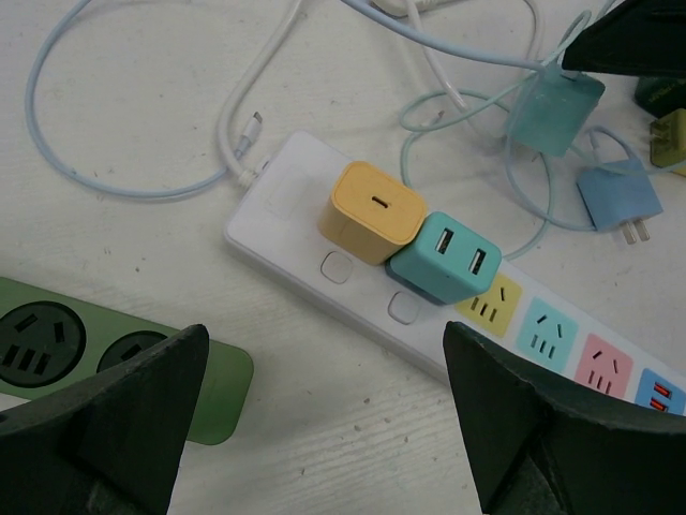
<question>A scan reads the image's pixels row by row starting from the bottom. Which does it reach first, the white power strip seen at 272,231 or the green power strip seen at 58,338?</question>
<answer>the green power strip</answer>
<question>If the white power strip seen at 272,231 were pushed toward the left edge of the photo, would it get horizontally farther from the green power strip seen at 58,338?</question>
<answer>no</answer>
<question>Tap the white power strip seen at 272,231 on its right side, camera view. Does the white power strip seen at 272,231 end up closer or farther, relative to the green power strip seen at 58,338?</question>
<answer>closer</answer>
